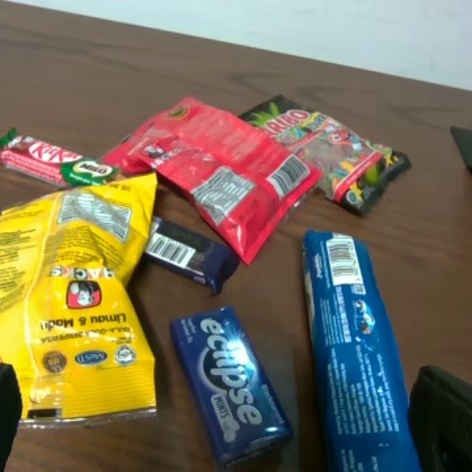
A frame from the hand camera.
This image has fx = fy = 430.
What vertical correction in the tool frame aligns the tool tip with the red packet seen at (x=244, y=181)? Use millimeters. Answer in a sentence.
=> In the gripper frame, the vertical correction needed to align with the red packet seen at (x=244, y=181) is 29 millimeters down.
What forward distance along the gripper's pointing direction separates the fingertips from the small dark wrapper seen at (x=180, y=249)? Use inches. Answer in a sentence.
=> The small dark wrapper seen at (x=180, y=249) lies ahead of the gripper tips, along the gripper axis, by 7.0 inches.
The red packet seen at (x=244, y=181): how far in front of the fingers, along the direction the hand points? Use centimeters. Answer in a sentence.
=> Along where the gripper points, the separation between its tips and the red packet seen at (x=244, y=181) is 22.6 centimeters.
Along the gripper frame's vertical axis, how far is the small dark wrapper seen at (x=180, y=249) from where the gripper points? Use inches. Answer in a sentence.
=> The TCP, moving up or down in the gripper frame to center on the small dark wrapper seen at (x=180, y=249), needs to go 2.3 inches down.
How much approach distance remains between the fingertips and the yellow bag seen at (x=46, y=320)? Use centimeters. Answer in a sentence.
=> For the fingertips to be even with the yellow bag seen at (x=46, y=320), the arm must advance 9.3 centimeters.
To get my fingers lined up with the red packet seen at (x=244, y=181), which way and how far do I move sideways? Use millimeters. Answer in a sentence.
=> The left-right offset of the red packet seen at (x=244, y=181) with respect to the end effector is 24 millimeters right.
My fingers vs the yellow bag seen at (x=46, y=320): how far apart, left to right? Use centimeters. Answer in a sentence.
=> The lateral move that lines the hand up with the yellow bag seen at (x=46, y=320) is 7.8 centimeters left.
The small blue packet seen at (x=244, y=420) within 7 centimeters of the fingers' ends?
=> No
